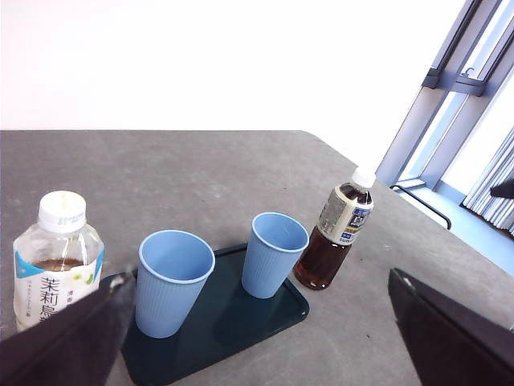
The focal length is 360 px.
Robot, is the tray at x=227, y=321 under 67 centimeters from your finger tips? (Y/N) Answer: Y.
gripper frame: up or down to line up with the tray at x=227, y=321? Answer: down
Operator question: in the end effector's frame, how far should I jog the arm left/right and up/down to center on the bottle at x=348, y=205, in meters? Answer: right: 0.122, down: 0.127
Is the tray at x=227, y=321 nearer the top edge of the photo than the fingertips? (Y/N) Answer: N.
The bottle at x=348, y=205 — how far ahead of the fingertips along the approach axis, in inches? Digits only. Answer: 14.8
